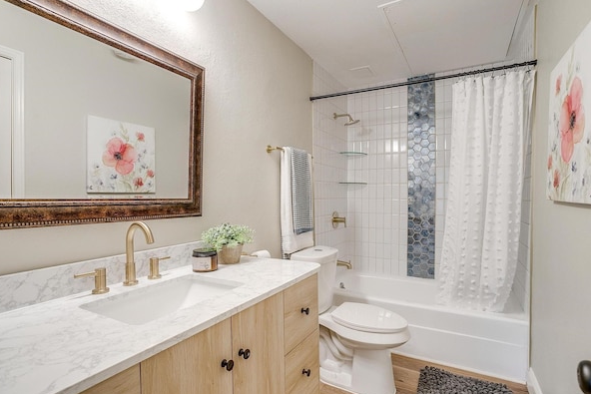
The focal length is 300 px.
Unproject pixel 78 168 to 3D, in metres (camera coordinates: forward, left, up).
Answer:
(1.02, 0.75, 0.10)

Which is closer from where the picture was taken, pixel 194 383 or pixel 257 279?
pixel 194 383

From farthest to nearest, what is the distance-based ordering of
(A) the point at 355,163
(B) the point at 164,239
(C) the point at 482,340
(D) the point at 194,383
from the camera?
(A) the point at 355,163 > (C) the point at 482,340 > (B) the point at 164,239 > (D) the point at 194,383

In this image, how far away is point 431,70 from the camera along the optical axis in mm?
2889

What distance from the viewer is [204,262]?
1284mm

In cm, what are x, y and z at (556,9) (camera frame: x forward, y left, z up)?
(138, -117, 84)

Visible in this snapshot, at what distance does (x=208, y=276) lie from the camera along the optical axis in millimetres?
1217

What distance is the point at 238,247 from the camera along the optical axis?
144cm

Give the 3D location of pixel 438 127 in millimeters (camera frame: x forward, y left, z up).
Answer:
(2946, -1380, 674)

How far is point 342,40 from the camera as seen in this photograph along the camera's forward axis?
89.3 inches

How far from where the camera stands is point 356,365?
1832mm

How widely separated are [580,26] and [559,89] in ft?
0.82

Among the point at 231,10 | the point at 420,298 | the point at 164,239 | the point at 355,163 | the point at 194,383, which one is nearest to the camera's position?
the point at 194,383

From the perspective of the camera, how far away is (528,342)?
189 cm

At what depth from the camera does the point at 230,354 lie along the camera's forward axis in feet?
2.88

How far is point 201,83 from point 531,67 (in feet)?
6.35

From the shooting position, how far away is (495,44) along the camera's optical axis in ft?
7.86

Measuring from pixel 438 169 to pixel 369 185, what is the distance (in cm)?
67

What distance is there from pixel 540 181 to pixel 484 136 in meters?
0.57

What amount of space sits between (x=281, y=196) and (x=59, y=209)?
1.32 meters

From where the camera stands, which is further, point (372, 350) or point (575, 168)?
point (372, 350)

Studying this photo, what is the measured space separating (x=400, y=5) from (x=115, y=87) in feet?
5.50

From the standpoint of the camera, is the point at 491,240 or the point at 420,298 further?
the point at 420,298
